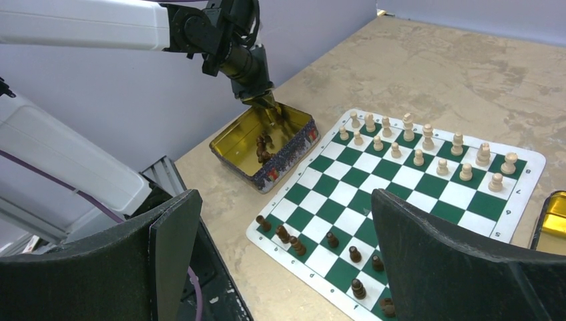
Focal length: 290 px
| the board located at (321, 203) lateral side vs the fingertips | right |
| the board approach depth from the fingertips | 0.17 meters |
